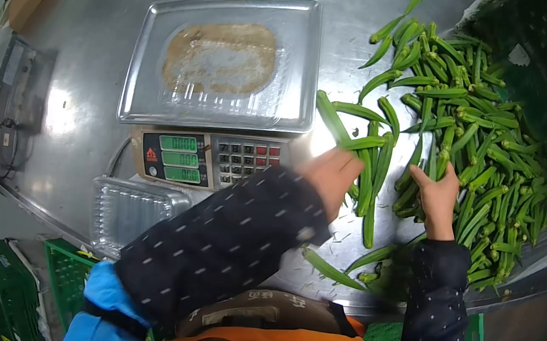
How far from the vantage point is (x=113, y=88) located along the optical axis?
1.740 feet

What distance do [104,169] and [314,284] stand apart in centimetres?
52.0

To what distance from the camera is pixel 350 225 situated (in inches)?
18.49

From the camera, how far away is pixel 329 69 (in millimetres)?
489

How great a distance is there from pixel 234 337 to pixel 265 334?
0.107ft

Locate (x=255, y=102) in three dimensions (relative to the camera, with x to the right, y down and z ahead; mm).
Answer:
(-29, -102, 382)

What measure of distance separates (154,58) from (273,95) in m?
0.235

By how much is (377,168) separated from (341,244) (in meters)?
0.160

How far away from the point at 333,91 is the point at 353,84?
0.045 metres

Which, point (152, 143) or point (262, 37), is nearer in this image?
point (262, 37)

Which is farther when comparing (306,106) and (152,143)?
(152,143)

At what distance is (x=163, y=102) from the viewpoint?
15.36 inches

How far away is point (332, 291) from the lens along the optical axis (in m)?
0.467

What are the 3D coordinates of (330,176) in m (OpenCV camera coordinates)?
(0.063, 0.007, 0.283)

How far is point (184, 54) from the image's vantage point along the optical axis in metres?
0.396

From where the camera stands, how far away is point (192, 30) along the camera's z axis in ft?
1.300

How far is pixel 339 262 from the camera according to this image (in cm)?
47.1

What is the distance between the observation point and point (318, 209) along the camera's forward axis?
0.259 metres

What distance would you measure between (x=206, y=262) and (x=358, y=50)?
0.491 metres

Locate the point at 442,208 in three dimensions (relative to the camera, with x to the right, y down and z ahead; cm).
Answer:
(24.2, 6.0, 31.8)
